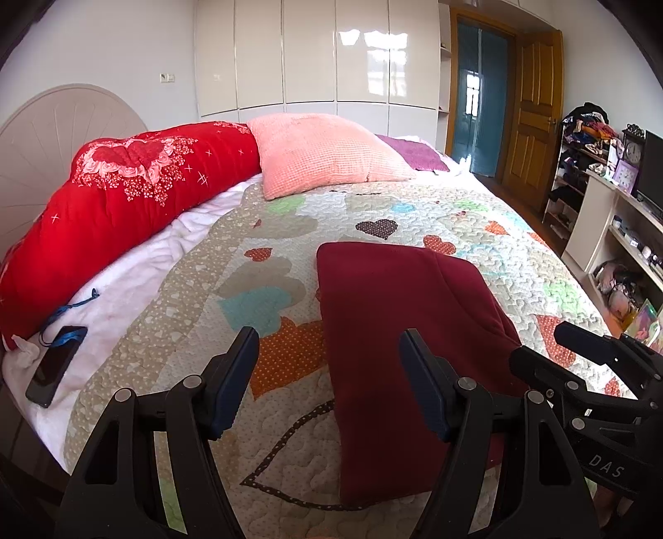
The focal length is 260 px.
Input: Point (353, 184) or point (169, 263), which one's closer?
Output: point (169, 263)
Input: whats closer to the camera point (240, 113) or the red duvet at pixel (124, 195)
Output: the red duvet at pixel (124, 195)
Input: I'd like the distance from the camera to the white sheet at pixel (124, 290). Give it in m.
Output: 0.333 meters
